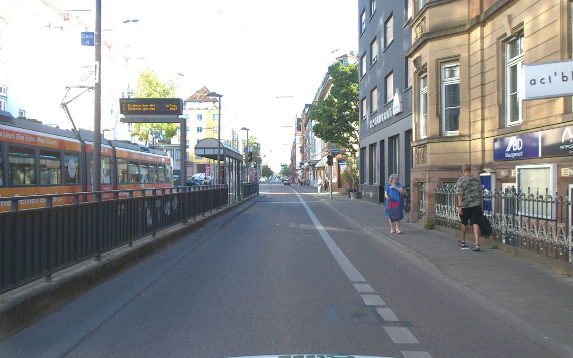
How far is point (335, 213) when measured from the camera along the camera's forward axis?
21.4m

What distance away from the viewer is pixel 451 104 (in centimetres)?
1772

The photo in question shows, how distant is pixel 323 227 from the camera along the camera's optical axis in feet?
51.9

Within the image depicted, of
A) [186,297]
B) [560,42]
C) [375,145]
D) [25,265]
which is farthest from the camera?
[375,145]

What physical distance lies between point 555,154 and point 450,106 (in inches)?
189

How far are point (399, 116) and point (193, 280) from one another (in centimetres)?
1673

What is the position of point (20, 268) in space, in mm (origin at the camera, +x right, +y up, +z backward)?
(-2613, -849, -4643)

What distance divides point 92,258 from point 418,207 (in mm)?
11833

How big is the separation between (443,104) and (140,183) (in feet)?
54.0

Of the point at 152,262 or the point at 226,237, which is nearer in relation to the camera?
the point at 152,262

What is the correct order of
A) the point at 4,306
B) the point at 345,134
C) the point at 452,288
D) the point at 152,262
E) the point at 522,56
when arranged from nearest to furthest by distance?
the point at 4,306, the point at 452,288, the point at 152,262, the point at 522,56, the point at 345,134

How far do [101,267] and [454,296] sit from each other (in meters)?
4.90

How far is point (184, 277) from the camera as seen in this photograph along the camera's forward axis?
25.5ft

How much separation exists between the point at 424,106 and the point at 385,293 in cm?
1059

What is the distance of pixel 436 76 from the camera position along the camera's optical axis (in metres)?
14.4

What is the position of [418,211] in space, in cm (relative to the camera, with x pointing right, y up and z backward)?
(424, -112, -1605)

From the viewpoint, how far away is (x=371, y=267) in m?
8.89

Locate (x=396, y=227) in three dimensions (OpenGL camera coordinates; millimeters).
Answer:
(2973, -1381, -13604)

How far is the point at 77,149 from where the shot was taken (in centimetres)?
1856

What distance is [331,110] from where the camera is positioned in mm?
42361

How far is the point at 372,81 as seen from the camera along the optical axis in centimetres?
2881

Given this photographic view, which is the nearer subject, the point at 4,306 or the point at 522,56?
the point at 4,306

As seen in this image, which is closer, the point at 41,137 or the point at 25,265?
the point at 25,265
